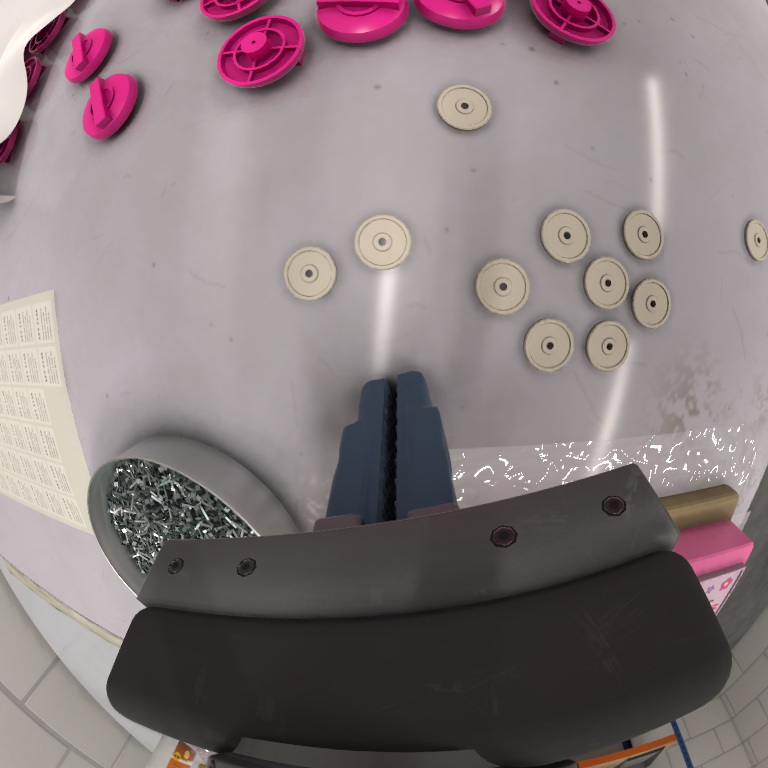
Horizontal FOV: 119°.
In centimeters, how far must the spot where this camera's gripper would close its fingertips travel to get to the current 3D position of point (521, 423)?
5.7

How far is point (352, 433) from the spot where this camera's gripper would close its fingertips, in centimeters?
3.9

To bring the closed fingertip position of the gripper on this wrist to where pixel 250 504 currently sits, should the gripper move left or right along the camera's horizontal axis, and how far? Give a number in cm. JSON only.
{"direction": "left", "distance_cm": 6.8}

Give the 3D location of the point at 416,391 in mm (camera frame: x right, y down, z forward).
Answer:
(12, 3, 132)

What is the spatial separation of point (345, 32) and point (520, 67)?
0.077 metres

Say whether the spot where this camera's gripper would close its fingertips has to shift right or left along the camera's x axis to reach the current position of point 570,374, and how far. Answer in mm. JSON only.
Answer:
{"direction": "right", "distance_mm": 76}

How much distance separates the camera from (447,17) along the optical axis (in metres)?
0.100

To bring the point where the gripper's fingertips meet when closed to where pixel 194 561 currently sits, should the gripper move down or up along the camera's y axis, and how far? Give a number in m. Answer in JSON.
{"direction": "down", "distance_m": 0.035}

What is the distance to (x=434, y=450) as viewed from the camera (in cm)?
10.2

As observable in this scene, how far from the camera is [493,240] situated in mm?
137

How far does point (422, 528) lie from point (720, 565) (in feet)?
0.630

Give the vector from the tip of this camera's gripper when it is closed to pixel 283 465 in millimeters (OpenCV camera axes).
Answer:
(-55, 35, 21)

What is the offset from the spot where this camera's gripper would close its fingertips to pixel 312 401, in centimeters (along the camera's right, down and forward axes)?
(-3.8, 0.3, 1.0)

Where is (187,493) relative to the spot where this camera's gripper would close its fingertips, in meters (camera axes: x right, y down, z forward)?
(-0.108, 0.052, 0.014)

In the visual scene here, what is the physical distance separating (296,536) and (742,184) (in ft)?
0.830

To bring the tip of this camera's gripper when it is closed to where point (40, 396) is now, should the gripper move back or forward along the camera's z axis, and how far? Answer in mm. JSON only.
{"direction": "forward", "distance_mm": 32}

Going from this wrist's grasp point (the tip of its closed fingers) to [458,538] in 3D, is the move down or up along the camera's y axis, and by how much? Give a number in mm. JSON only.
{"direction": "down", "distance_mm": 22}

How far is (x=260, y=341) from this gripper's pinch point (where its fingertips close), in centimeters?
6.6

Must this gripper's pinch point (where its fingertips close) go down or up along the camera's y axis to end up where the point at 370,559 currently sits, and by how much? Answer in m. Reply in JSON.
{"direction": "down", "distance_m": 0.027}

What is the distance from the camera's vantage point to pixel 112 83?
11.3cm
